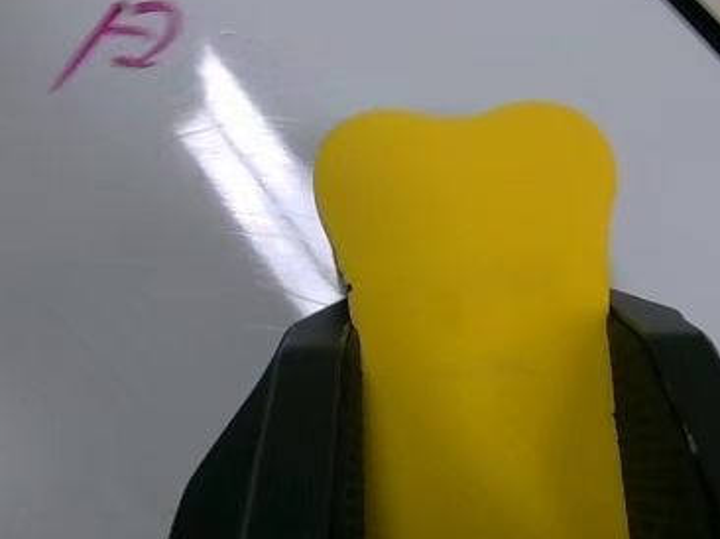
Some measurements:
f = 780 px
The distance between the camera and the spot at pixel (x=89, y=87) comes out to 131 millimetres.
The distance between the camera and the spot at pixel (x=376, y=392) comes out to 88 millimetres.
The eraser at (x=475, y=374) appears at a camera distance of 88 millimetres.
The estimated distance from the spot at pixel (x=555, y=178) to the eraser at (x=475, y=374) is 28 millimetres.
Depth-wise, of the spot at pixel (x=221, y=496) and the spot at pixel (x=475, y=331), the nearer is the spot at pixel (x=221, y=496).
